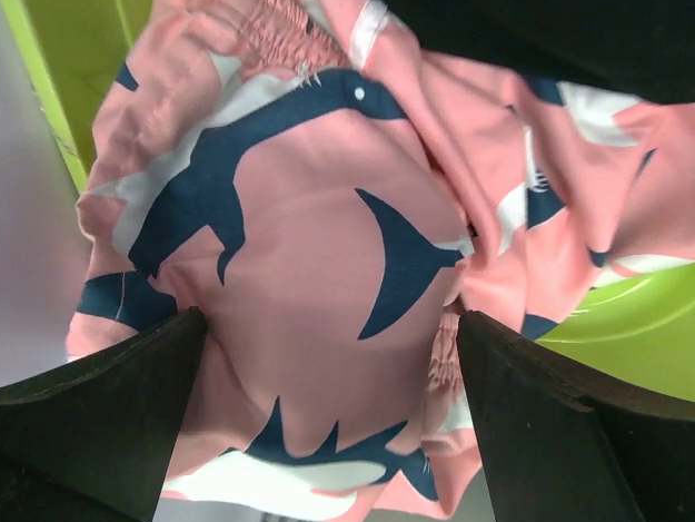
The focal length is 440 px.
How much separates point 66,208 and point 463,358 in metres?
0.164

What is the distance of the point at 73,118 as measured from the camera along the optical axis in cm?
15.3

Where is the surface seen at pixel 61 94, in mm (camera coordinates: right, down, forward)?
(-97, -57, 148)

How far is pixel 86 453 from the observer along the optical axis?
0.270 ft

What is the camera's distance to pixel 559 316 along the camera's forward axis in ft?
0.686

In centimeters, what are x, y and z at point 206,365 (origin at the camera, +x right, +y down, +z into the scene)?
(-4.5, 3.3, 13.9)

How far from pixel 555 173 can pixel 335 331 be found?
11.3 centimetres

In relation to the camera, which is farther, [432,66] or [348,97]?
[432,66]

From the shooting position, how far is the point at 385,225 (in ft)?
0.443

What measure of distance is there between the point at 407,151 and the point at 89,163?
4.61 inches

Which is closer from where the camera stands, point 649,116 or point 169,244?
point 169,244

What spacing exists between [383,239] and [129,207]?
0.251ft

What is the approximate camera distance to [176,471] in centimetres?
12.9

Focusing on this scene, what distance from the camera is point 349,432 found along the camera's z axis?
0.139 m

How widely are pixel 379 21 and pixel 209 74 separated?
0.179 feet

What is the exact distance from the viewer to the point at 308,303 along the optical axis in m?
0.136

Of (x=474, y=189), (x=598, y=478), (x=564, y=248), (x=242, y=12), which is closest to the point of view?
(x=598, y=478)

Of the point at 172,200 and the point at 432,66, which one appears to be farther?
the point at 432,66

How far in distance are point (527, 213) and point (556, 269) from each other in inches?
1.35

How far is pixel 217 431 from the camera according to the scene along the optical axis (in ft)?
0.430

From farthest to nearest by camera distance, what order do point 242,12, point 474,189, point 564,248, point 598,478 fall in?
1. point 564,248
2. point 474,189
3. point 242,12
4. point 598,478

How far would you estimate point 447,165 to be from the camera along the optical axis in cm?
14.9

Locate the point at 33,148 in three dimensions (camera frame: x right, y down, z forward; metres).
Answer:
(-0.115, -0.041, 0.159)
